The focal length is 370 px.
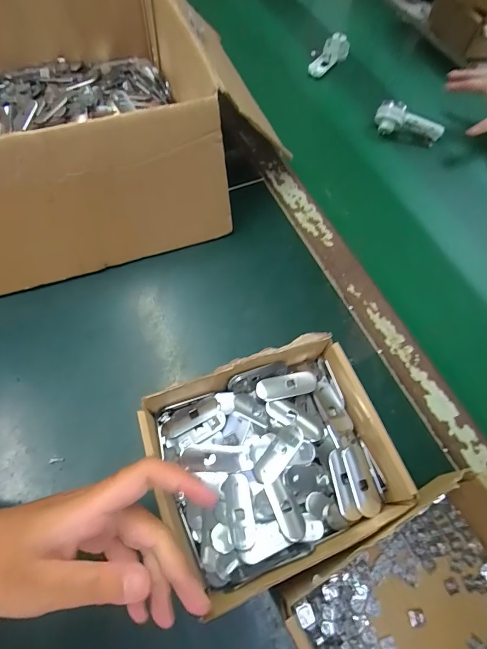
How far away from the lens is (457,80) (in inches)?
19.29

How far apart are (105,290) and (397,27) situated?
0.778 meters

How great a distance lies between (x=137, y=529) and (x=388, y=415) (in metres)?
0.228

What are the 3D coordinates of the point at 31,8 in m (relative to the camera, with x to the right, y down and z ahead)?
(-0.247, -0.368, 0.428)

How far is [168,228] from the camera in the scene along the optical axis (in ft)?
1.232

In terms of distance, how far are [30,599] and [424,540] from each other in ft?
0.878

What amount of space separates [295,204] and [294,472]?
30.2 cm

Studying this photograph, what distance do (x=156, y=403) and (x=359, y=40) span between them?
901mm

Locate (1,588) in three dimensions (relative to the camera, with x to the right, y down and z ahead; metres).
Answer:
(-0.119, 0.130, 0.180)

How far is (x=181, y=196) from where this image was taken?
0.357 m

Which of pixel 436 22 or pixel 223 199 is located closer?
pixel 223 199

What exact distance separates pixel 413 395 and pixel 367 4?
31.57 inches

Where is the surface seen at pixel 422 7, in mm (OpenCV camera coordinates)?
(324, -572, 664)

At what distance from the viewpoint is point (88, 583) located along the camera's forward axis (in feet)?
0.600

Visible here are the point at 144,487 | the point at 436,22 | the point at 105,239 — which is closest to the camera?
the point at 144,487

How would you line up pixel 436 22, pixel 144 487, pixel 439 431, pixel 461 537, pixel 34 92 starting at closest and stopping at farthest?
pixel 144 487 → pixel 461 537 → pixel 439 431 → pixel 34 92 → pixel 436 22

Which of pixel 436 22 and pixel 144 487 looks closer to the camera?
pixel 144 487

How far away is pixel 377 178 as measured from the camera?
555mm

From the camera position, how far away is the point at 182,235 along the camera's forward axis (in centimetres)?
38.6

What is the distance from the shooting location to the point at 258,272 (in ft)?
1.289

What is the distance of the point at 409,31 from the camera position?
2.306ft

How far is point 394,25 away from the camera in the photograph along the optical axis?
0.716m

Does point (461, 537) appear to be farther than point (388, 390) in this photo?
No
